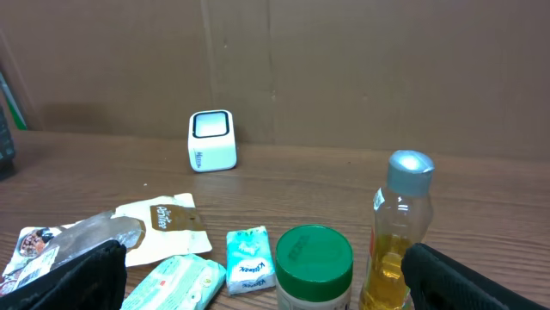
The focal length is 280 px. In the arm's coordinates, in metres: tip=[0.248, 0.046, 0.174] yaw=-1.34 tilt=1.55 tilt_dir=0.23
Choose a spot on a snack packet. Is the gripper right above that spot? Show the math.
Snack packet: pixel (155, 225)
Going straight down, the gripper lands: below the picture
Gap right in the picture: about -0.154 m
Gap up in the picture: about 0.205 m
Picture right, in the arm's axes = (cos(yaw), sin(yaw)) = (cos(-1.34), sin(-1.34)) = (0.229, -0.973)
Picture up, in the arm's axes = (-sin(yaw), cos(yaw)) = (0.973, 0.229)
Move = gap right * picture right + gap up * picture up = -0.154 * (0.229, -0.973) + 0.205 * (0.973, 0.229) = (0.164, 0.197) m
New position = tip + move = (0.248, 0.046) + (0.164, 0.197) = (0.412, 0.243) m
Length of the move = sqrt(0.164^2 + 0.197^2) = 0.256 m
Lined up (within 0.02 m)? 0.256 >= 0.02, so no
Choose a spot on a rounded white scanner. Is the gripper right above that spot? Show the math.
Rounded white scanner: pixel (210, 142)
Going straight down, the gripper lands: below the picture
Gap right in the picture: about -0.123 m
Gap up in the picture: about 0.411 m
Picture right, in the arm's axes = (cos(yaw), sin(yaw)) = (cos(-1.34), sin(-1.34)) = (0.229, -0.973)
Picture up, in the arm's axes = (-sin(yaw), cos(yaw)) = (0.973, 0.229)
Move = gap right * picture right + gap up * picture up = -0.123 * (0.229, -0.973) + 0.411 * (0.973, 0.229) = (0.372, 0.214) m
New position = tip + move = (0.248, 0.046) + (0.372, 0.214) = (0.620, 0.260) m
Length of the move = sqrt(0.372^2 + 0.214^2) = 0.429 m
Lined up (within 0.02 m)? 0.429 >= 0.02, so no
